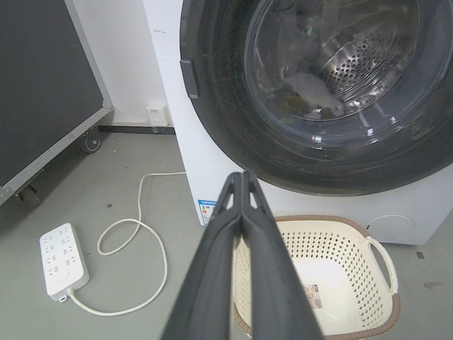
Checking: how far is the white washing machine seen at (352, 97) from my camera right now, in inches? A rough figure will do.
Answer: 16 inches.
Looking at the picture, what's the actual width of the white power strip seen at (64, 268), in inches? A rough figure will do.
Answer: 4 inches.
I want to know how far the sticker seen at (312, 287) is from the white power strip seen at (64, 268). I need it in inches. A rough figure will do.
Answer: 26 inches.
